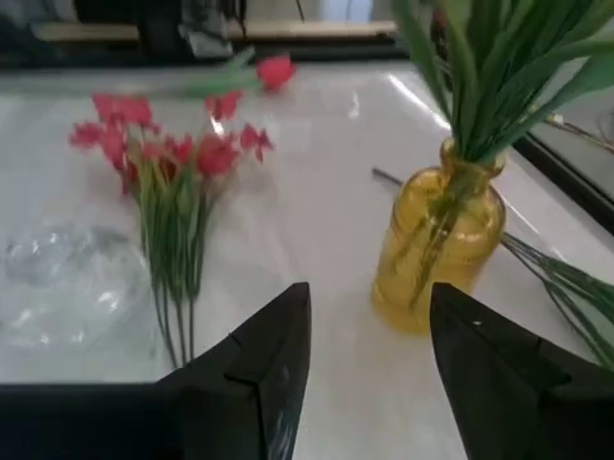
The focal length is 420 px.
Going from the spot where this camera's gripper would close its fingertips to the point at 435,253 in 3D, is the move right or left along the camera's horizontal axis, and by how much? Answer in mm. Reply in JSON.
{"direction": "right", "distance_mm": 60}

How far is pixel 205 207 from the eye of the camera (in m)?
0.34

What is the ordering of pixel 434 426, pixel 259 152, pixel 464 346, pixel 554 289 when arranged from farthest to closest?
pixel 259 152 → pixel 554 289 → pixel 434 426 → pixel 464 346

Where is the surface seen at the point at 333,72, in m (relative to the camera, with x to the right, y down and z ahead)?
(0.038, -0.222, 0.579)

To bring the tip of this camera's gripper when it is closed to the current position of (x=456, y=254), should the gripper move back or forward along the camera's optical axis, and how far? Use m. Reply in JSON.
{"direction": "forward", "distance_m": 0.129}

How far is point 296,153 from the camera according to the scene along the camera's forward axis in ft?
1.40

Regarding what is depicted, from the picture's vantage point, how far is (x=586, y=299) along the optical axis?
0.30 meters

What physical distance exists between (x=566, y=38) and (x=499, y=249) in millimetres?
226

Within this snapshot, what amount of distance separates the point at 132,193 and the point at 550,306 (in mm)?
343

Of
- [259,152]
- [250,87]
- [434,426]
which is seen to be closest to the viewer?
[434,426]

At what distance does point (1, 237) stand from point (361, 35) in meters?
0.56

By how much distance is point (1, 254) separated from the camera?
30.1 cm

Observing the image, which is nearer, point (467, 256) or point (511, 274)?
point (467, 256)

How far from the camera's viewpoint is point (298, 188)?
15.13 inches

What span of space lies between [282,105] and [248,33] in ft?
0.63

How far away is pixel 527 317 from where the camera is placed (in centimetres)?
29.6

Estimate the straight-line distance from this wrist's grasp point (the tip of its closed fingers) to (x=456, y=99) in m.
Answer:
0.12

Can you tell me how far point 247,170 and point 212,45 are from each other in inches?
10.09

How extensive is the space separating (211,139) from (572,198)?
36.6 cm

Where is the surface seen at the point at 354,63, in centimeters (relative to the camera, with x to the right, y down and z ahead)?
(7.2, -24.8, 60.8)

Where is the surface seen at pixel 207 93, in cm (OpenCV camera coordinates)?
(-11.6, -16.1, 49.4)

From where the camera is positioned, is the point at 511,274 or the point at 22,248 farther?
the point at 511,274

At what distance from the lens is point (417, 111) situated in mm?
518

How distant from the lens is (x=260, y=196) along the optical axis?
37.2 centimetres

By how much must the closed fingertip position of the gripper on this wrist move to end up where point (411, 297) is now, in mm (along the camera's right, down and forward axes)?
(52, 25, 161)

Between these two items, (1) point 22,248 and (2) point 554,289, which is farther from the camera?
(2) point 554,289

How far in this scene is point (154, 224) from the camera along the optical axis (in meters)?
0.32
